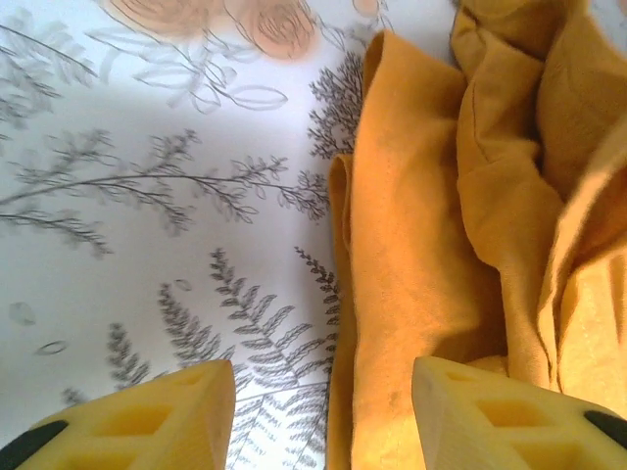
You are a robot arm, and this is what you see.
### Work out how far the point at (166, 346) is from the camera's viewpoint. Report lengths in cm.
11.9

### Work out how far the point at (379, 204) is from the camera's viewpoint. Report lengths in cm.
13.1

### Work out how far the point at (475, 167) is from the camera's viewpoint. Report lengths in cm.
14.0

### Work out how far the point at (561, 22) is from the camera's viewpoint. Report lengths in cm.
14.0

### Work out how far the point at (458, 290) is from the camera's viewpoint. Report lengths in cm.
14.2

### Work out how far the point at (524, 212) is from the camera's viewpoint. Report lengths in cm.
12.9

